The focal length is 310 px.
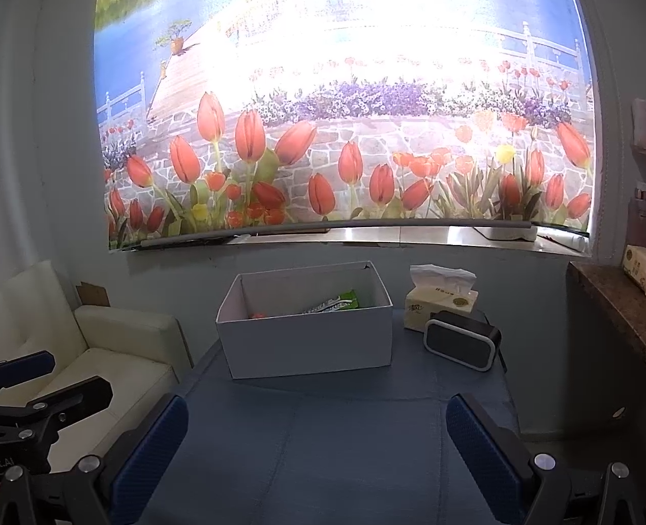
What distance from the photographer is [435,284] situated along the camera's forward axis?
0.58 m

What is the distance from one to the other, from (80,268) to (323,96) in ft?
4.07

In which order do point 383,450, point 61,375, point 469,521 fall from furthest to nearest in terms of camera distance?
point 61,375
point 383,450
point 469,521

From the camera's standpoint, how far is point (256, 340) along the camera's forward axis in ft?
1.58

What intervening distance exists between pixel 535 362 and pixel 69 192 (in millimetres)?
1794

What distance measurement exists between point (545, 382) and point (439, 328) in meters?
0.60

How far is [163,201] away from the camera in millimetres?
802

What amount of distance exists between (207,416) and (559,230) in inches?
37.00

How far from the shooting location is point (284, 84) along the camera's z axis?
25.20 inches

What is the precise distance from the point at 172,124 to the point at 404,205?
24.98 inches

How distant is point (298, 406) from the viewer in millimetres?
441

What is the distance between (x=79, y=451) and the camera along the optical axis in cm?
55.5

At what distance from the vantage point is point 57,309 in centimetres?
96.1

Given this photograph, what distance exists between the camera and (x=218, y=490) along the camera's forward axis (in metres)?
0.30

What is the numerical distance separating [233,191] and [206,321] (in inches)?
18.40

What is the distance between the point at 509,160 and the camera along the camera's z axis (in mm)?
624

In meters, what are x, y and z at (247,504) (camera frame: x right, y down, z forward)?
(-0.090, 0.284, 0.282)

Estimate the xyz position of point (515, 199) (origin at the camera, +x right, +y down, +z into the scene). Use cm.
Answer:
(47.1, -17.0, 65.9)

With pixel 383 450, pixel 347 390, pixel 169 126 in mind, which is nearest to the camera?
pixel 383 450

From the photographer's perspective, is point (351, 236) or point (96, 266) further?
point (96, 266)

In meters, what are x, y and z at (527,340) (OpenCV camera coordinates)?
(0.578, 0.199, 0.726)

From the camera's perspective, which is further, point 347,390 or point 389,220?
point 389,220

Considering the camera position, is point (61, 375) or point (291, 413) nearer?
point (291, 413)
